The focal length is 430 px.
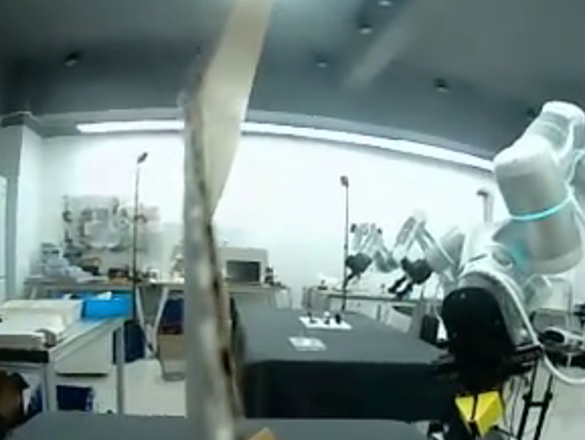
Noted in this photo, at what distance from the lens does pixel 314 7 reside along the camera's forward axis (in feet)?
11.211

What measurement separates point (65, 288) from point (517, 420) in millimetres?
4070

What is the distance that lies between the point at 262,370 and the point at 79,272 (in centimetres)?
356.2

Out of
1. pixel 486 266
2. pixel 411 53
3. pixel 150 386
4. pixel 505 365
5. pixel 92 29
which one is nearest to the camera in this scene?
pixel 505 365

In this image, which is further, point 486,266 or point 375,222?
point 375,222

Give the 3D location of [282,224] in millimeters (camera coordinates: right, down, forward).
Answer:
(-106, 44, 4570)

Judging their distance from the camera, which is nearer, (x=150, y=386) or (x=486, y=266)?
(x=486, y=266)

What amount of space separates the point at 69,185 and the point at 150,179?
944 millimetres

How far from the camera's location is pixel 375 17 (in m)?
3.329

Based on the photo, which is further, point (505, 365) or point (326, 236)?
point (326, 236)

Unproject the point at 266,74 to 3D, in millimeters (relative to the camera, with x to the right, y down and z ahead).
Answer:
(-219, -1624, 4528)

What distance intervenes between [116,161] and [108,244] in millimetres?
955

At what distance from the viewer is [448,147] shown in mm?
4967

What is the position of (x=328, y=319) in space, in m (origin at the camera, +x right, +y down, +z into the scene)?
(0.178, 0.463, 1.988)

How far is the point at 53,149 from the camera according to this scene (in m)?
4.369

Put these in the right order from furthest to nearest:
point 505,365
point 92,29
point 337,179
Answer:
point 337,179, point 92,29, point 505,365

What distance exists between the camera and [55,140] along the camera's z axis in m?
4.383

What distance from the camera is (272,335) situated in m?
1.481

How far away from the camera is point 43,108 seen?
407.6cm

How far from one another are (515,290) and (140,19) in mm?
3935

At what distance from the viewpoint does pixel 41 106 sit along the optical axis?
407.2 cm

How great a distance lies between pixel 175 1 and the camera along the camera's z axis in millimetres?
3280

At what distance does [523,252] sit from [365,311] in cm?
368.8
